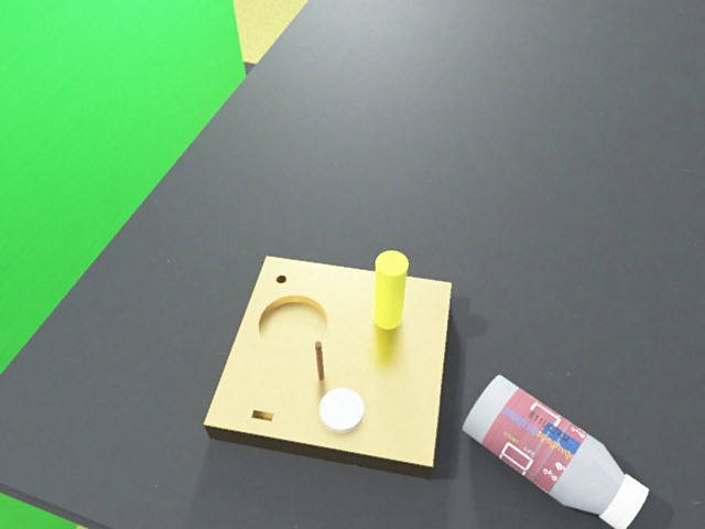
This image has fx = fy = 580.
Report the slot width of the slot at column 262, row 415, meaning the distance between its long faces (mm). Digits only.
6

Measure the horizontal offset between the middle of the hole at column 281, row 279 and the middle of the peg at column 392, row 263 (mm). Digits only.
89

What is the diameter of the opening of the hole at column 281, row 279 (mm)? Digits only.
9

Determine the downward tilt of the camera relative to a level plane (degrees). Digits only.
50

